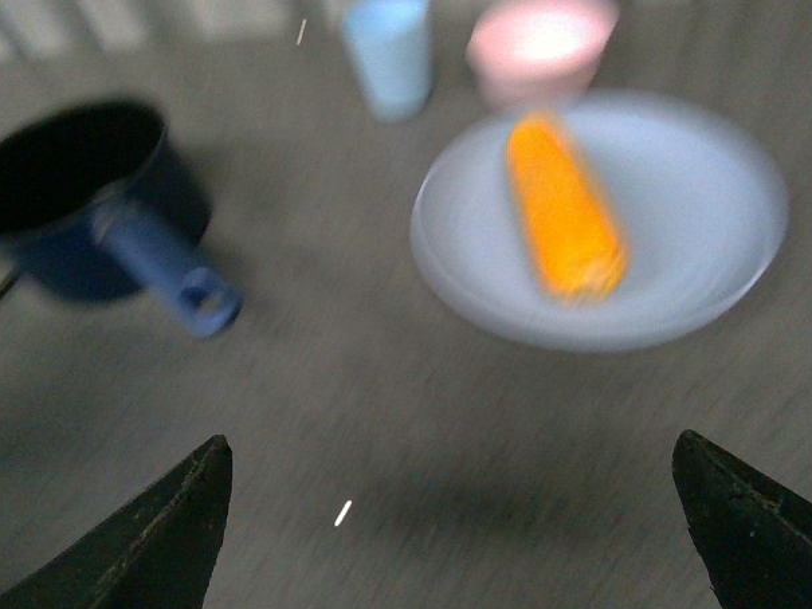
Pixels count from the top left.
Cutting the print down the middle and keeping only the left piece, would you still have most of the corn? no
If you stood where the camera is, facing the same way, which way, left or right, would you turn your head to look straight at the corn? right
